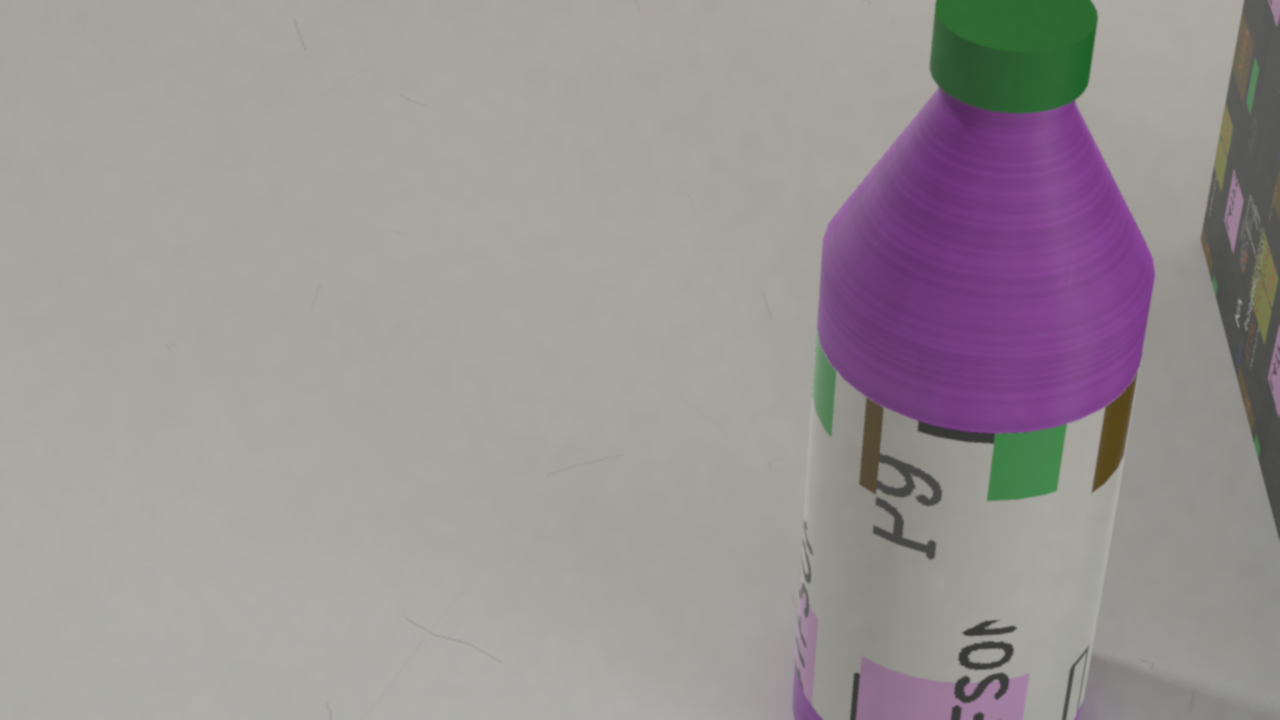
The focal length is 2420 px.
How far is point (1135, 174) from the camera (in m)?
0.739
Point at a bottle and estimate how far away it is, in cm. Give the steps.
Pixel: (972, 390)
Edges: (815, 351), (1138, 372)
Apparent span = √((1138 − 815)² + (372 − 351)²) = 324 px
Actual span ≈ 6.4 cm
Depth = focal length × actual span / apparent span = 2420 × 6.4 / 324 = 47.8 cm
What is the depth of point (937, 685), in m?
0.510
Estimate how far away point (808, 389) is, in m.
0.654
